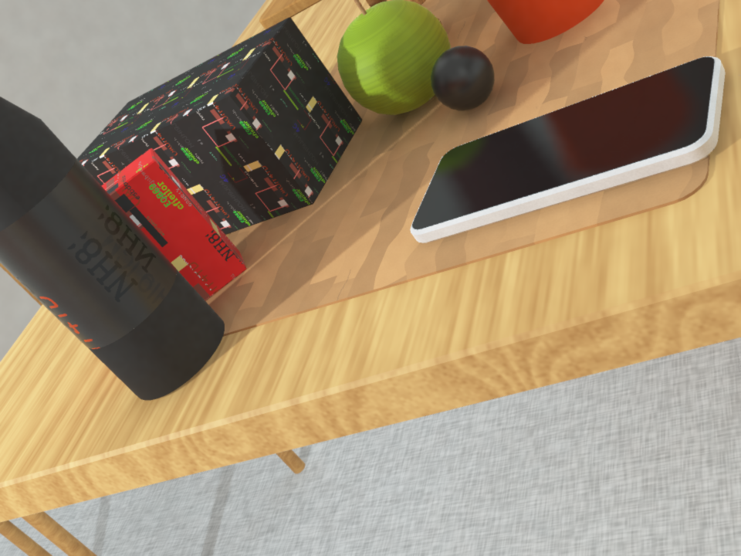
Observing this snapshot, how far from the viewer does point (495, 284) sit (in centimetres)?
37.3

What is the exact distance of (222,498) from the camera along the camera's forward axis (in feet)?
6.273

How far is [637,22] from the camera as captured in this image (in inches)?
18.66

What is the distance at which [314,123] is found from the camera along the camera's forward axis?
55.9 centimetres

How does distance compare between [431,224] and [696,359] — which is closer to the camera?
[431,224]

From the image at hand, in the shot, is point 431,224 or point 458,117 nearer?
point 431,224

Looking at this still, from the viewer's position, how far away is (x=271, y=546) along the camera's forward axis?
1.704m

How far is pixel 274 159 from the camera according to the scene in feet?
1.730

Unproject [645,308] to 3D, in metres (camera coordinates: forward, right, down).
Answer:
(0.316, 0.095, 0.010)

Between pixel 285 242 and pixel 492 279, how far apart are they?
17.7 centimetres

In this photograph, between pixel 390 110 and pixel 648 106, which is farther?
pixel 390 110

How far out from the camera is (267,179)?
0.540 m

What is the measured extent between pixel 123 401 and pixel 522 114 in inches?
10.26

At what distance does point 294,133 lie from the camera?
0.542 metres

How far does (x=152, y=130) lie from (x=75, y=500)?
216mm

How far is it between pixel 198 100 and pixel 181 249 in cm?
9.2

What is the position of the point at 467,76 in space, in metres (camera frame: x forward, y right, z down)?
(0.488, 0.052, -0.107)
